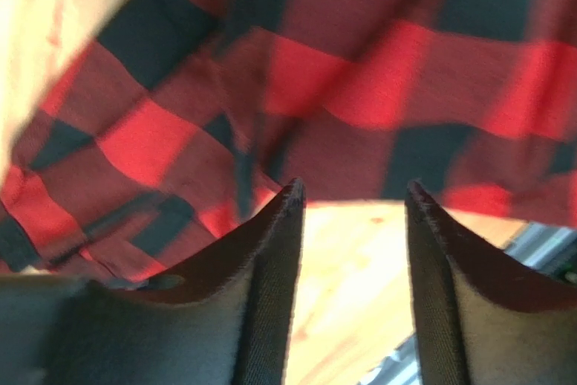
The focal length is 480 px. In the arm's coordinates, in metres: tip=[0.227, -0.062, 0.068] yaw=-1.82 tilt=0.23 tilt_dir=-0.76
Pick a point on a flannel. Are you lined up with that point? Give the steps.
Flannel: at (517, 32)
Going straight down, the gripper lands at: (344, 117)
Offset right in the picture ≈ 0.060 m
Offset up in the picture ≈ 0.032 m
Picture right, in the arm's axes = (cos(yaw), sin(yaw)) = (cos(-1.82), sin(-1.82)) = (-0.247, -0.969)
Picture up, in the arm's axes = (-sin(yaw), cos(yaw)) = (0.969, -0.247)
Move = offset right × picture right + offset up × picture up = 0.060 × (-0.247, -0.969) + 0.032 × (0.969, -0.247) = (0.016, -0.066) m
Goal = tip + move = (0.227, -0.062) + (0.016, -0.066) = (0.243, -0.128) m
Length of the move = √(0.016² + (-0.066)²) = 0.068 m
Lined up (within 0.02 m)? 0.068 ≥ 0.02, so no
